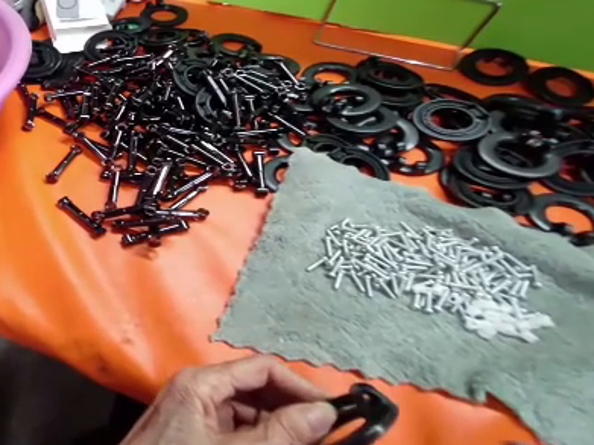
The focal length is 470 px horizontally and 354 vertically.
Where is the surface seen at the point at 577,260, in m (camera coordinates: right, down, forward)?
(0.174, 0.027, 0.421)

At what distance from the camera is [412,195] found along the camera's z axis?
1.390ft

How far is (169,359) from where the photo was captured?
31.4cm

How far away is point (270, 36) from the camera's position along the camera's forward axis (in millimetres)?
520

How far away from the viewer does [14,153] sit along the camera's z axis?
0.359m

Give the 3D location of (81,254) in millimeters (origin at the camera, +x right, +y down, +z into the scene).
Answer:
(-152, 35, 329)

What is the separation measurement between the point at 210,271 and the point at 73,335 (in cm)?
11.0

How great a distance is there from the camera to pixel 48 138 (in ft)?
1.225

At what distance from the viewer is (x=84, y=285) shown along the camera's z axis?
318 mm

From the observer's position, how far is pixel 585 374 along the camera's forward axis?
384 millimetres

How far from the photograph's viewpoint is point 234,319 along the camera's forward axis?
338 mm

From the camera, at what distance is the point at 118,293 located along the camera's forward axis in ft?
1.057

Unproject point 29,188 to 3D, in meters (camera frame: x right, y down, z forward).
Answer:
(-0.210, -0.031, 0.344)

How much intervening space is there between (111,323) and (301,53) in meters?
0.401
